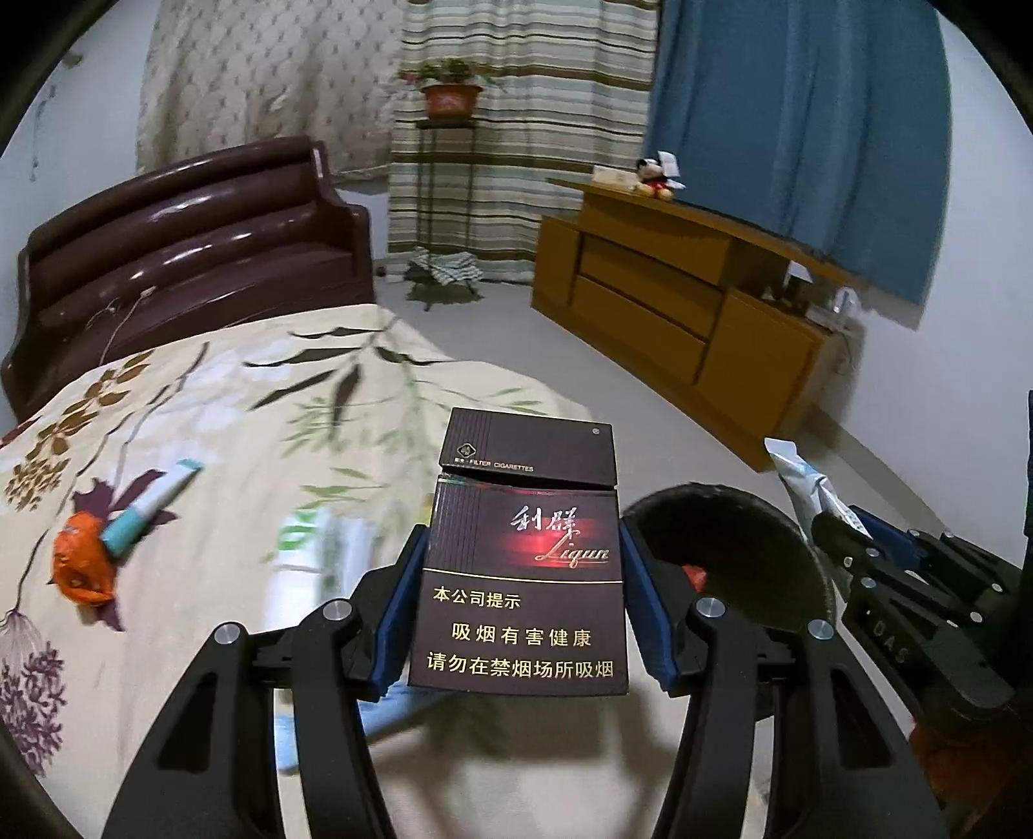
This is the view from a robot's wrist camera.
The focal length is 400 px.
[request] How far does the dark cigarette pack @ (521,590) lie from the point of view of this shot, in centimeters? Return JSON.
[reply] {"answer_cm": 9.7}
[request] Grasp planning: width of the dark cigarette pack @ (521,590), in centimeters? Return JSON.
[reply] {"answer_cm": 5.2}
